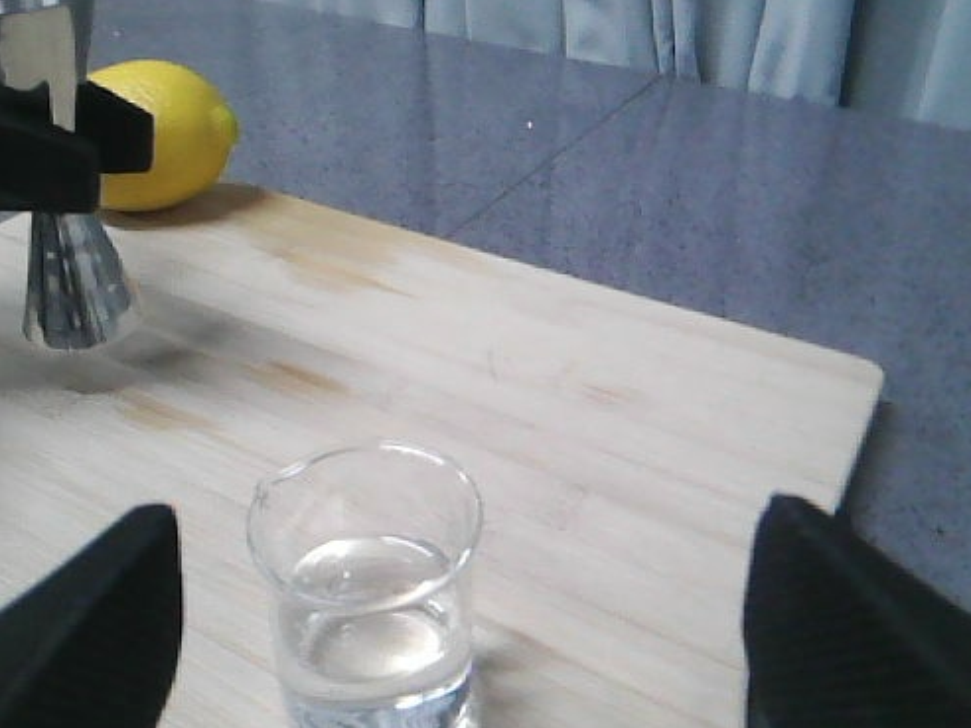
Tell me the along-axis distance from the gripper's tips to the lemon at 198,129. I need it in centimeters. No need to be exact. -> 33 cm
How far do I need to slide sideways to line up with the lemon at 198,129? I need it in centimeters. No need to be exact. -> 12 cm left
